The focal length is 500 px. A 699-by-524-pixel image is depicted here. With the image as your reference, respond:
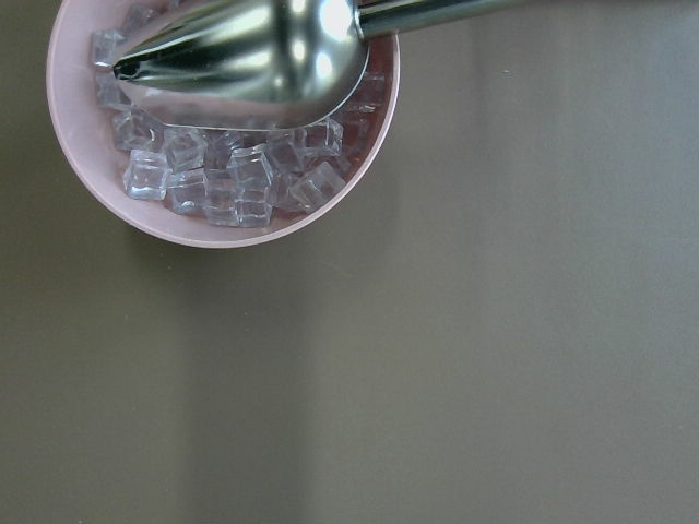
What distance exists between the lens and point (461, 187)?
375 mm

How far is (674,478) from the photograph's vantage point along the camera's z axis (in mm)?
365

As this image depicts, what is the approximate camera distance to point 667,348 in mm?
367

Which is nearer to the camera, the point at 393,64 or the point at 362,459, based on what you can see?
the point at 393,64

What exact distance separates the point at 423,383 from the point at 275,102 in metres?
0.22

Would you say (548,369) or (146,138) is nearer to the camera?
(146,138)

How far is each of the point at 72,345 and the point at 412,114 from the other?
311mm

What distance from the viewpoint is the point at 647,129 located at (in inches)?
14.57

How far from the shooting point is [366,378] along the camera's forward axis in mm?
375

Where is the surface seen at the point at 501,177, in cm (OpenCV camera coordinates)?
(11.2, -6.1, 37.4)

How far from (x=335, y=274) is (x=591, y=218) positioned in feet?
0.63

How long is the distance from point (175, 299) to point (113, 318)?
5.0 cm

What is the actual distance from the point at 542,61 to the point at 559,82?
0.066 feet

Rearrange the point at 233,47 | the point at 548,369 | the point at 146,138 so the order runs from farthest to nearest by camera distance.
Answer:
1. the point at 548,369
2. the point at 146,138
3. the point at 233,47

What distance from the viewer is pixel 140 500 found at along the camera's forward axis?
0.38 metres

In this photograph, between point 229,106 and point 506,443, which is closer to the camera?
point 229,106

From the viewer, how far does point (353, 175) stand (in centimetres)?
29.1

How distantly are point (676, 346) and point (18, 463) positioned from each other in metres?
0.50

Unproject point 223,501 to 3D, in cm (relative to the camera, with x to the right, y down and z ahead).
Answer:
(-9.5, 18.1, 37.8)

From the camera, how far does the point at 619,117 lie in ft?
1.22

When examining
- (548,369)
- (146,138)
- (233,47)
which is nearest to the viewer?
(233,47)

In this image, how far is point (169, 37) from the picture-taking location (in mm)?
281

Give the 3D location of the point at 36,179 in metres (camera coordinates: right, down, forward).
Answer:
(-0.242, -0.062, 0.388)
